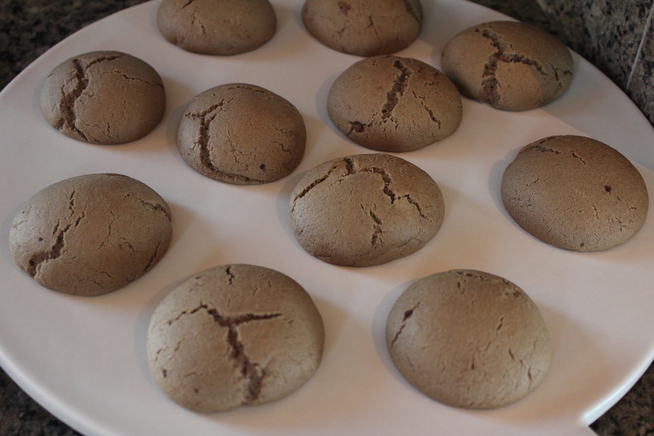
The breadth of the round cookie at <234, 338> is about fifty-five millimetres.
